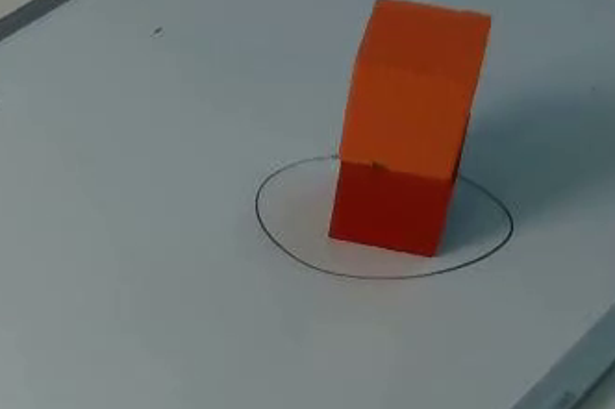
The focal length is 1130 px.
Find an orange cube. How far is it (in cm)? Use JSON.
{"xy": [417, 67], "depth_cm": 46.1}
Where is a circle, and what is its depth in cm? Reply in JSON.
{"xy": [293, 200], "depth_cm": 56.3}
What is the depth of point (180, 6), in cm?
67.9
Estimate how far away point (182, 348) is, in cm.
50.6
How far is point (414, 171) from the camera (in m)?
0.496
